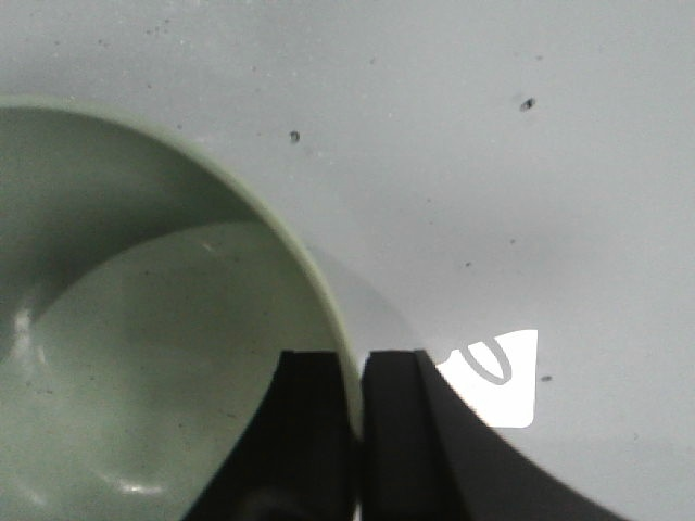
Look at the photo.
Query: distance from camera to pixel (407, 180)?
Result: 16.1 cm
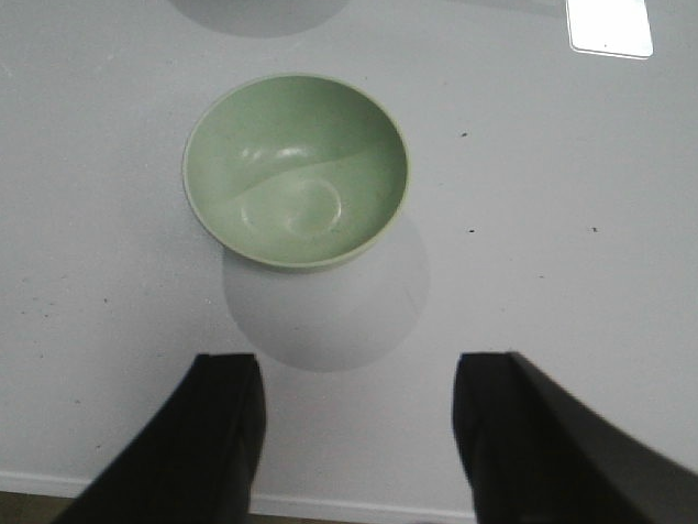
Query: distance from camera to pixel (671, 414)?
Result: 33.8 cm
